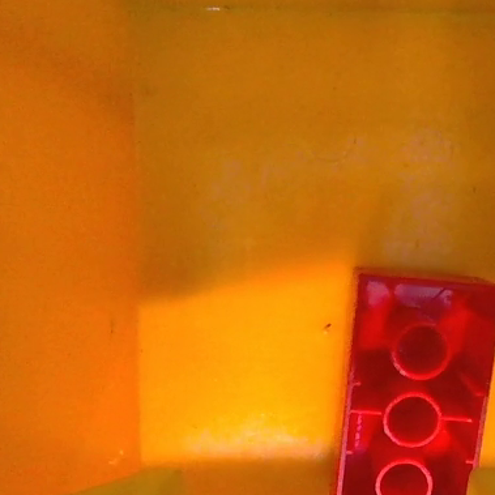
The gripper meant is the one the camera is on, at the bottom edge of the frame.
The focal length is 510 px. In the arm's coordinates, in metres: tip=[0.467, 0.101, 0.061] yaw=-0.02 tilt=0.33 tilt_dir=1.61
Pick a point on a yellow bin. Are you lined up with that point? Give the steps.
Yellow bin: at (152, 174)
Spot straight below the gripper: (327, 409)
Gap right in the image: about -0.044 m
Gap up in the image: about 0.063 m
Image right, in the arm's axes = (cos(yaw), sin(yaw)) = (cos(-0.02), sin(-0.02)) = (1.000, -0.020)
Image up, in the arm's axes = (-sin(yaw), cos(yaw)) = (0.020, 1.000)
Move = gap right * image right + gap up * image up = -0.044 * (1.000, -0.020) + 0.063 * (0.020, 1.000) = (-0.043, 0.064) m
Goal = tip + move = (0.467, 0.101) + (-0.043, 0.064) = (0.424, 0.165) m
Length of the move = sqrt((-0.043)^2 + 0.064^2) = 0.077 m
Lined up (within 0.02 m)? 0.077 >= 0.02, so no
